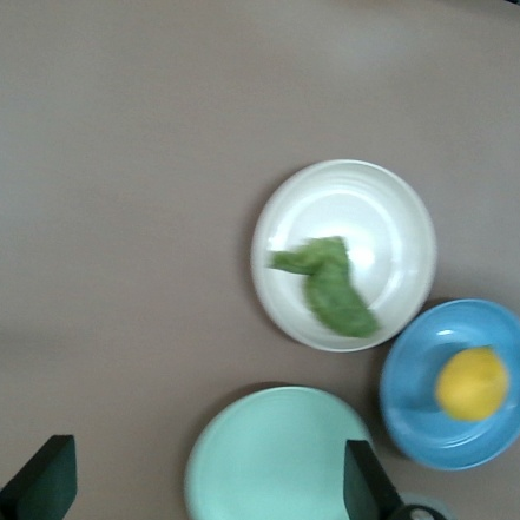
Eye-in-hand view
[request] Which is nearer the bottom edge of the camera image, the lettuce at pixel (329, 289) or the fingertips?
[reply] The fingertips.
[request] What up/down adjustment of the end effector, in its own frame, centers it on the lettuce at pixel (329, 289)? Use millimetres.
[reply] Up by 34 millimetres.
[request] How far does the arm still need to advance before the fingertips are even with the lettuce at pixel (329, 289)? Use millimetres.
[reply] 307 millimetres.
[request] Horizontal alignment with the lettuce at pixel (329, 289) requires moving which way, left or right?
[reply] Right.
